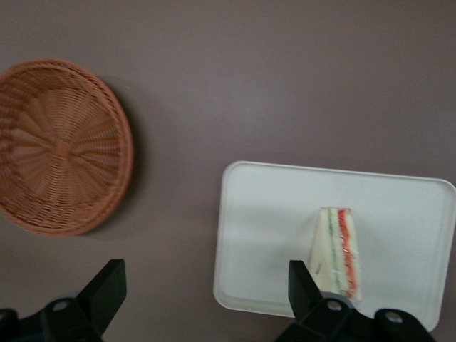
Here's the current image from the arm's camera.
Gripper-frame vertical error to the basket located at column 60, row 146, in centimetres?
up 4.7 centimetres
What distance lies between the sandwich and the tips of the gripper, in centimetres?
about 31.8 centimetres
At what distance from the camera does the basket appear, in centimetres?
about 49.1 centimetres
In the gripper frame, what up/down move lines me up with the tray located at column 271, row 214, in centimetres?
down 6.7 centimetres
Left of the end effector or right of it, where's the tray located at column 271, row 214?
right
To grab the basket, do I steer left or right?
left
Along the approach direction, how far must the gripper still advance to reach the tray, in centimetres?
about 30.5 centimetres
